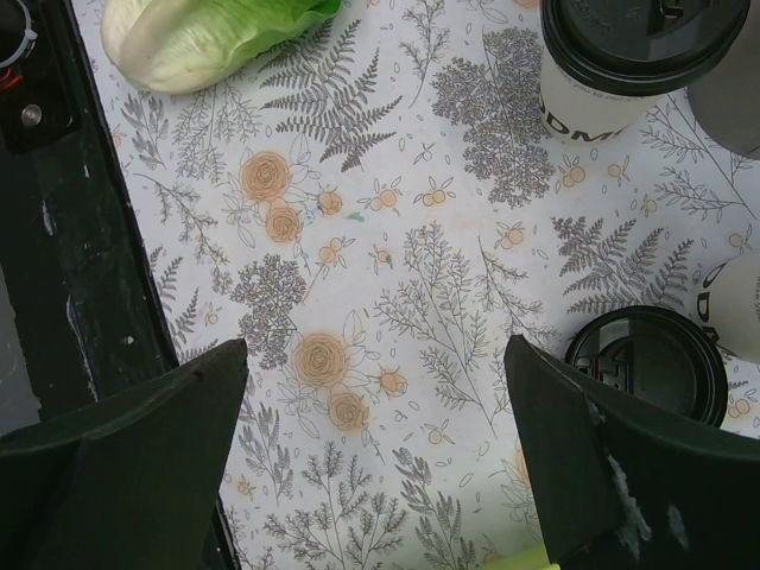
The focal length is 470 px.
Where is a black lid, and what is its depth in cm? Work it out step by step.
Location: (645, 350)
Edge pixels: (587, 326), (727, 385)
Span in pixels = sqrt((727 - 587)**2 + (385 - 326)**2) = 152 px
Real span ~ 8.5 cm
Distance = focal length * real span / span in pixels = 470 * 8.5 / 152 = 26.3 cm
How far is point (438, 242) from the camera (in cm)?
33.3
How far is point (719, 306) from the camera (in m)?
0.26
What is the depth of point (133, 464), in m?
0.08
